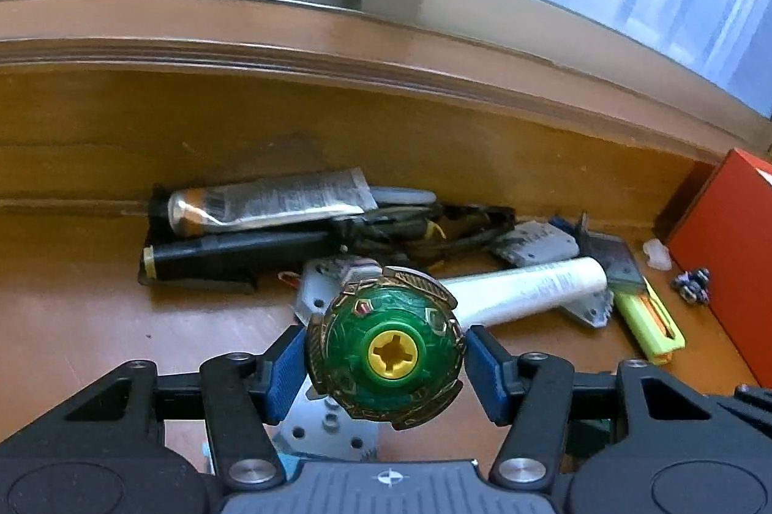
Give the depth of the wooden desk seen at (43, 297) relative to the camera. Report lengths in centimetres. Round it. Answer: 17 centimetres
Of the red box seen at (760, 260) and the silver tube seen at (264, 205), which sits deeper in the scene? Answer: the red box
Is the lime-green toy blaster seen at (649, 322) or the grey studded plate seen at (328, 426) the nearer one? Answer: the grey studded plate
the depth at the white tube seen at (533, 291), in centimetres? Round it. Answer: 25 centimetres
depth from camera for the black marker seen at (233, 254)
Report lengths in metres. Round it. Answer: 0.21 metres
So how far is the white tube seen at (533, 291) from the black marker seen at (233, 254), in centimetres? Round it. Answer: 16 centimetres
